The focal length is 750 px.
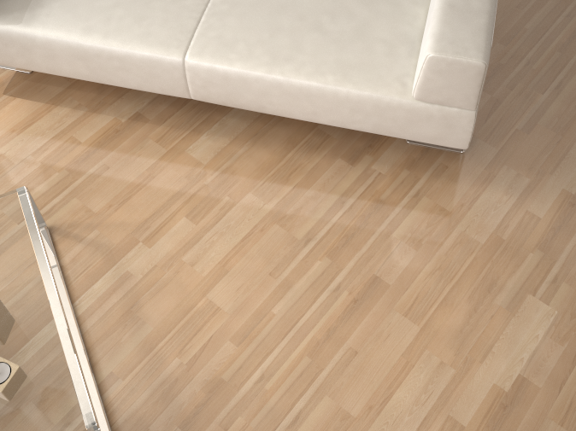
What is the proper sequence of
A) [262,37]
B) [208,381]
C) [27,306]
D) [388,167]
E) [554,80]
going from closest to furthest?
[27,306]
[208,381]
[262,37]
[388,167]
[554,80]

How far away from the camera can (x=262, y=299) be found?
2.22 metres

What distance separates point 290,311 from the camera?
86.4 inches

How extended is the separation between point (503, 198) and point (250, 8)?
1006 mm

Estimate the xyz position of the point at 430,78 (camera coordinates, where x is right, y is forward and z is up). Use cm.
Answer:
(39, 201, 37)

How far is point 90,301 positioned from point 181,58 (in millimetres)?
754

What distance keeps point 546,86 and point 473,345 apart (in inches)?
41.1

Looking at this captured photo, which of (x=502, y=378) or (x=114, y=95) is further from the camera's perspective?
(x=114, y=95)

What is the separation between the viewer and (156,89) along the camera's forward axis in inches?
93.5

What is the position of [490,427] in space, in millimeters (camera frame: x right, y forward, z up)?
(525, 2001, -543)

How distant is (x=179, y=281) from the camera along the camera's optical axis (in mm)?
2260

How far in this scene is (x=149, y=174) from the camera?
97.3 inches

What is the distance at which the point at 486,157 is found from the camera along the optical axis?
2.46 m

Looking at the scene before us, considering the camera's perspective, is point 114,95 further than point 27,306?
Yes

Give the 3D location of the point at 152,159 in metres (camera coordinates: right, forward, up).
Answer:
(-0.45, 2.50, 0.19)

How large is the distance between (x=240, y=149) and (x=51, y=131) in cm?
65

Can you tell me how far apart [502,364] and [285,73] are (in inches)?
40.2

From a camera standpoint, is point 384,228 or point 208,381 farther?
point 384,228

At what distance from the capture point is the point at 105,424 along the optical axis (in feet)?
6.69

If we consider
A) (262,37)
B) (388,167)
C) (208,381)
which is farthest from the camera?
(388,167)

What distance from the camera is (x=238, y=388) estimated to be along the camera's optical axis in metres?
2.08

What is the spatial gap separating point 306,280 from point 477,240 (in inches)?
21.2

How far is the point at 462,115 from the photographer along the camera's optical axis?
2.11 meters
